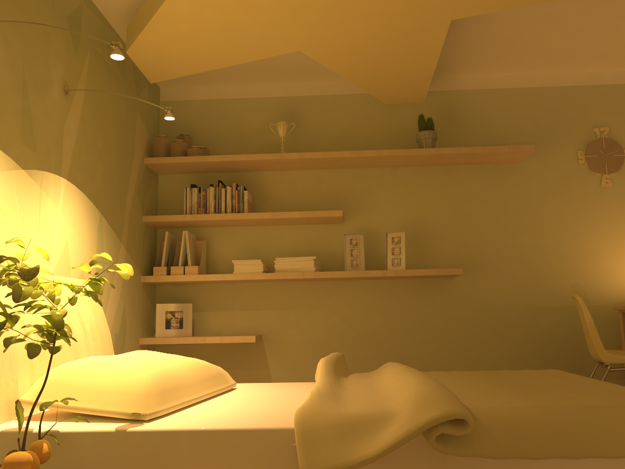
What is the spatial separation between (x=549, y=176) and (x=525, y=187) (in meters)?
0.19

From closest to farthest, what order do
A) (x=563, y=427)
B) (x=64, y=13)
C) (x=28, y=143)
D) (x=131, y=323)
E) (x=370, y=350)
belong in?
(x=563, y=427)
(x=28, y=143)
(x=64, y=13)
(x=131, y=323)
(x=370, y=350)

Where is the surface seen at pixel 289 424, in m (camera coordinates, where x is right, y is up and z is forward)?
(-0.07, -0.56, 1.58)

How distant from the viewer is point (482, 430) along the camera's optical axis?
1.48 meters

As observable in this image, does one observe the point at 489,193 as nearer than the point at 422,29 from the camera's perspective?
No

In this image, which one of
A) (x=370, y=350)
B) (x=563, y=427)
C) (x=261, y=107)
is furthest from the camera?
(x=261, y=107)

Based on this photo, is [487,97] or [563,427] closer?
[563,427]

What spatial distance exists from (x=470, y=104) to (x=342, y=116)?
3.06ft

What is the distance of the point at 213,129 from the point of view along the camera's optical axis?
3.99 m

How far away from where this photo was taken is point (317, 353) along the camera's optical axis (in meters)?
3.72

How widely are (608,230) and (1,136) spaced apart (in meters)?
3.67

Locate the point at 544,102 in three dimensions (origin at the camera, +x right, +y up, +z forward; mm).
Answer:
(1672, 954, 3907)

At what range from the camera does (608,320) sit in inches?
144

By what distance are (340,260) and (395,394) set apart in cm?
208

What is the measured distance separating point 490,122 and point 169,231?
2.44 metres

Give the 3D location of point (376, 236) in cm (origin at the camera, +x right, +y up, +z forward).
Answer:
(45, -1, 382)

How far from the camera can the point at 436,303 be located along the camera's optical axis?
373 centimetres

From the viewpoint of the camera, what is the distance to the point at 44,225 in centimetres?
238

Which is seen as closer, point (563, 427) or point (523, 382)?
point (563, 427)

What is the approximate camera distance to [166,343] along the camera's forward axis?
3474 millimetres

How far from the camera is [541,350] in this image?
3658 millimetres

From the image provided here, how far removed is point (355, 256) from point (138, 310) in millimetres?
1455

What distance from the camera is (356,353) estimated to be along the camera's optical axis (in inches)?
146
